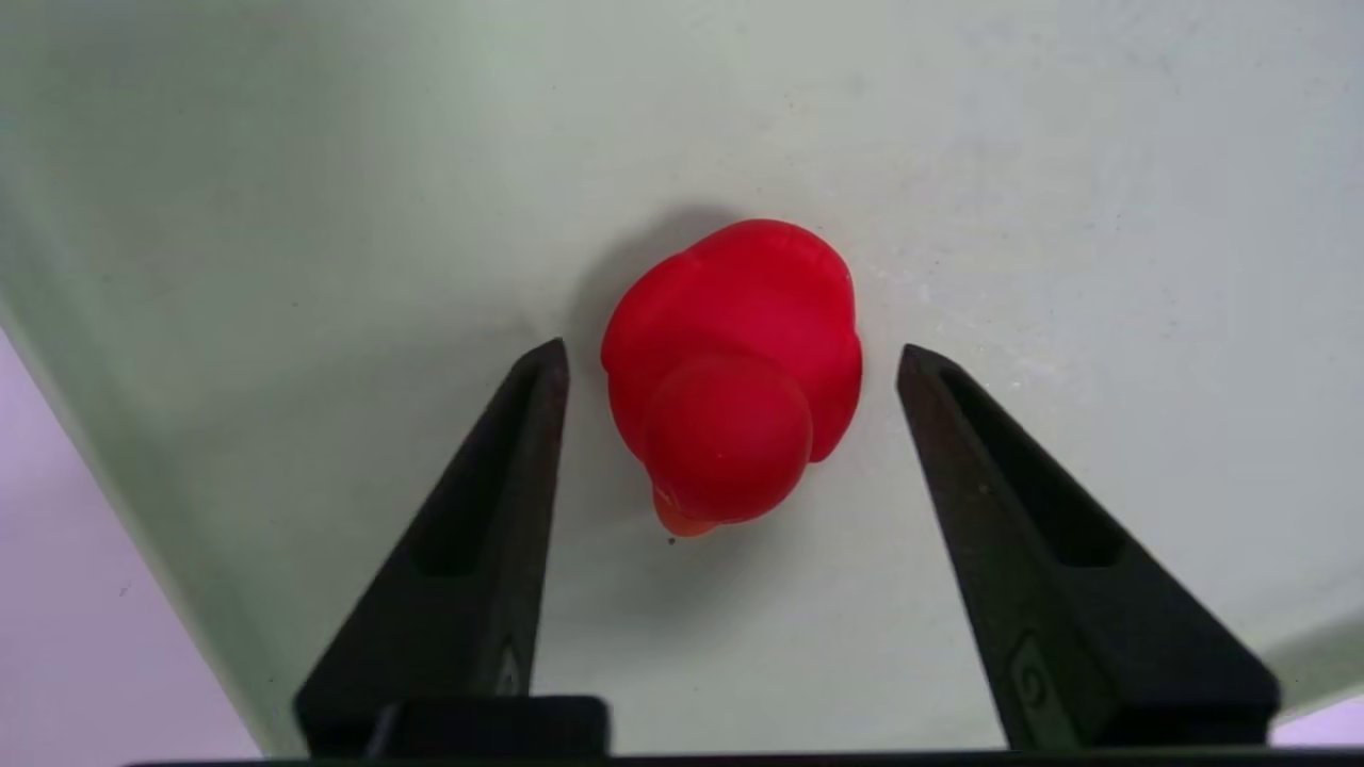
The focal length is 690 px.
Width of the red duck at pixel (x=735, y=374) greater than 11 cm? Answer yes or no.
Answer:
no
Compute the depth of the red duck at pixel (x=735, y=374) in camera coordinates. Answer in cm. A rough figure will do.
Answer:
From where the picture was taken, the red duck at pixel (x=735, y=374) is about 10 cm away.
